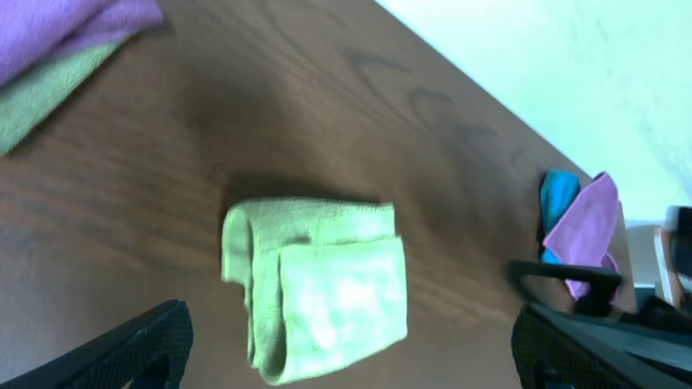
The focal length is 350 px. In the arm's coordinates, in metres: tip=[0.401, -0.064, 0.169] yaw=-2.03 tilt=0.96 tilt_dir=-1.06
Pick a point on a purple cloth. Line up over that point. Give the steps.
Purple cloth: pixel (51, 27)
Going straight down, the gripper lands at: (173, 304)
Offset right in the picture ≈ -0.088 m
Offset up in the picture ≈ 0.128 m
Picture right, in the arm's axes = (cos(yaw), sin(yaw)) = (cos(-2.03), sin(-2.03)) = (-0.443, -0.896)
Picture up, in the arm's axes = (-sin(yaw), cos(yaw)) = (0.896, -0.443)
Move = offset right × picture right + offset up × picture up = -0.088 × (-0.443, -0.896) + 0.128 × (0.896, -0.443) = (0.154, 0.022) m
New position = tip + move = (0.401, -0.064) + (0.154, 0.022) = (0.555, -0.042) m
Length of the move = √(0.154² + 0.022²) = 0.156 m
Lined up before the move (within 0.02 m)? 0.156 ≥ 0.02, so no
